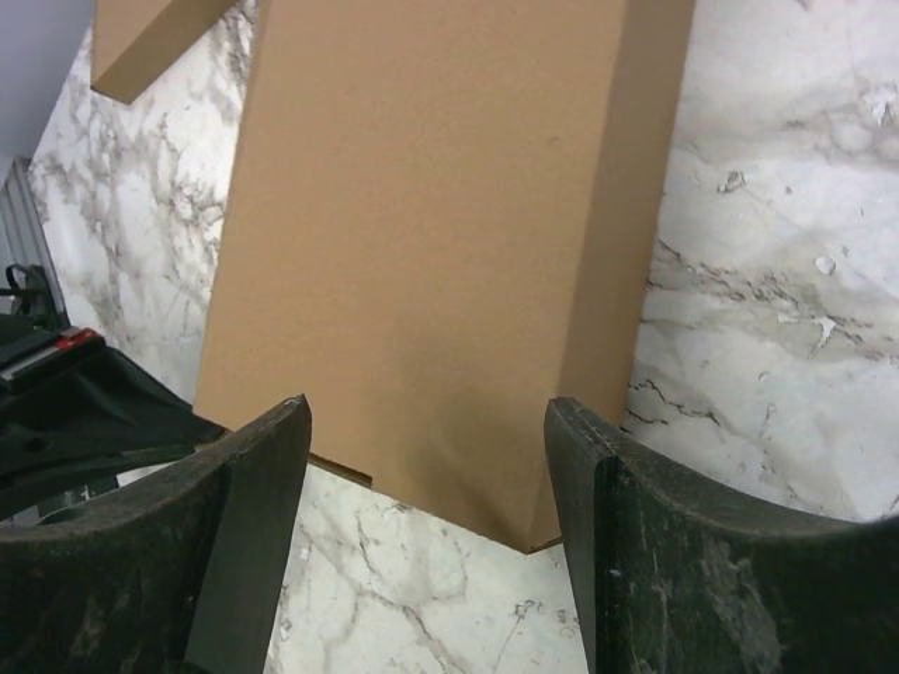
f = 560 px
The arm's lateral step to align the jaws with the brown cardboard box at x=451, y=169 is 0.8 cm to the right.
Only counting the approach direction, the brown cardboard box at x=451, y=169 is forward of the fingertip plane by 7.7 cm.
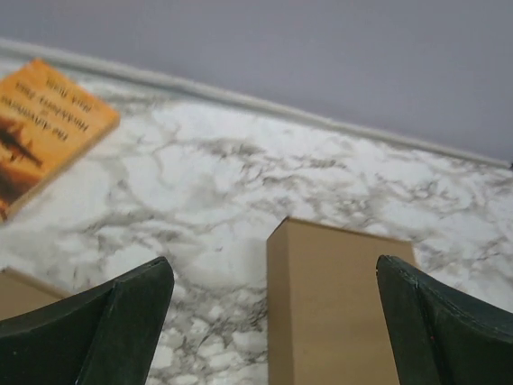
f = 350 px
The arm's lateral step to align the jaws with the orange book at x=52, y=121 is 24.8 cm to the left.
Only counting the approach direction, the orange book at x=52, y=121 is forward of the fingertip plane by 24.4 cm.
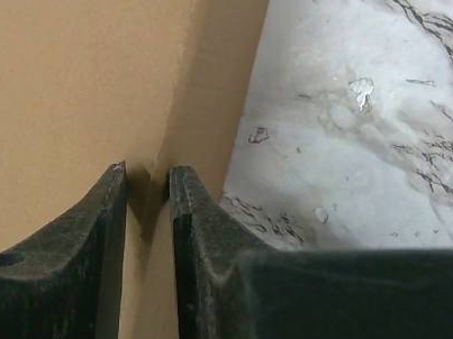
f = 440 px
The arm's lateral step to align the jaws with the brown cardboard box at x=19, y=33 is 5.3 cm to the left.
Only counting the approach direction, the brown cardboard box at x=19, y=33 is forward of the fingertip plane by 5.8 cm.
